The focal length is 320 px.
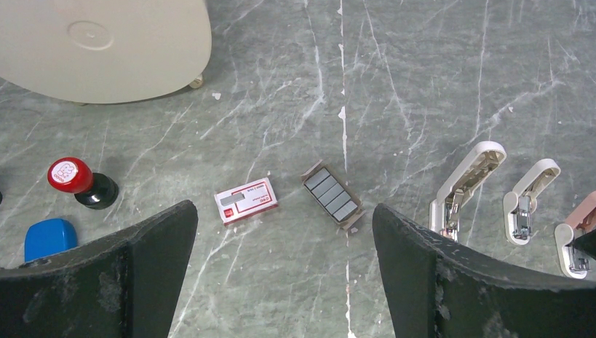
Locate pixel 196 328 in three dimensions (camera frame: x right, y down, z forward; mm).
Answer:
(-109, 172, 334)

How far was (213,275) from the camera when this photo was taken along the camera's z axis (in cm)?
35.5

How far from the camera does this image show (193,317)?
0.34 m

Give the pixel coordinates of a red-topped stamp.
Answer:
(70, 175)

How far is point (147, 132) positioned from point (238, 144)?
0.12 meters

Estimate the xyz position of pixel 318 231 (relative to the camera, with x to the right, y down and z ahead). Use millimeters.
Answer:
(25, 76, 384)

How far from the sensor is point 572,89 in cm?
50.2

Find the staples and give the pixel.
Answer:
(330, 193)

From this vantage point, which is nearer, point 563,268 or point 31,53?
point 31,53

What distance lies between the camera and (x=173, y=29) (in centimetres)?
31.4

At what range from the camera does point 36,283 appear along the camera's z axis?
0.188ft

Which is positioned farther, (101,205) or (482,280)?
(101,205)

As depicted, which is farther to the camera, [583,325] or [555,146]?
[555,146]

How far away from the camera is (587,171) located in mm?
450

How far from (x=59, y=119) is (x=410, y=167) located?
0.47 metres

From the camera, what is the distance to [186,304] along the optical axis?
1.122 ft

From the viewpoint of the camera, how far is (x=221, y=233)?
1.224 feet

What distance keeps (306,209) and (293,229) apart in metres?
0.03

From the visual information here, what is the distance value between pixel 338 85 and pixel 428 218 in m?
0.22
